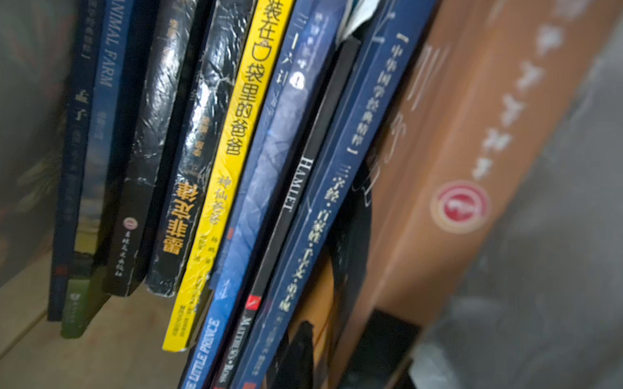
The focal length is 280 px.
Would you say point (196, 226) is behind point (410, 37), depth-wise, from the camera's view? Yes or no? Yes
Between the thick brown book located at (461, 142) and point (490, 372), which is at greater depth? Point (490, 372)
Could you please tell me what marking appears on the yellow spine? Black Chinese characters
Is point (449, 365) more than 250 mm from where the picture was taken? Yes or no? No
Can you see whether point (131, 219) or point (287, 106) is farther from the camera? Point (131, 219)
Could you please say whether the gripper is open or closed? It isn't clear from this photo whether the gripper is open or closed.
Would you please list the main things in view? A row of books with various coloured spines
